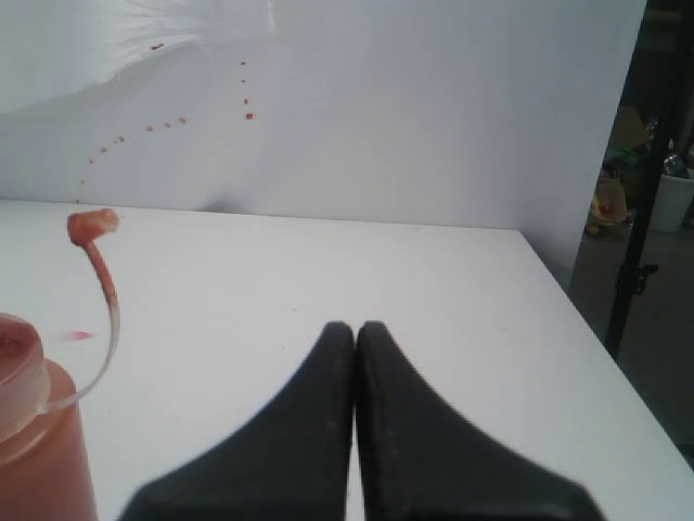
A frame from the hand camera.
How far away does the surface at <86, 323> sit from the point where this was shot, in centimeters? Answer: About 48.8 centimeters.
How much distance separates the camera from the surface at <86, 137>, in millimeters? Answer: About 689 millimeters.
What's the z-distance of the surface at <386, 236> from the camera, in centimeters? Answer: About 70.2 centimeters.
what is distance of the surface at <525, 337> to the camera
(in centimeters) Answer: About 50.7 centimeters.
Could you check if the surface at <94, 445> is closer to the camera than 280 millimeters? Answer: No.
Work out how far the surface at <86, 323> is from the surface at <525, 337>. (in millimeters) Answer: About 405 millimeters.
